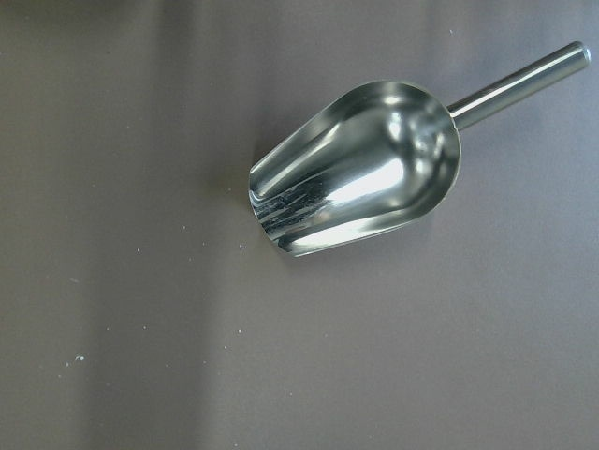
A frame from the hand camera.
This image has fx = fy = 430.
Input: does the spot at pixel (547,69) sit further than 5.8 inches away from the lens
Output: yes
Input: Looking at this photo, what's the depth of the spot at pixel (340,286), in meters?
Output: 0.325 meters from the camera.
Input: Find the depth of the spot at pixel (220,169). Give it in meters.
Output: That's 0.319 meters.
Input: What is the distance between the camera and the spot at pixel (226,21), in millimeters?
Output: About 317 millimeters.
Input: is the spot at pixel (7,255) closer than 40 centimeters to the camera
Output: yes
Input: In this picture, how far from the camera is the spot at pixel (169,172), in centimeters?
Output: I'd estimate 31.8 centimeters.
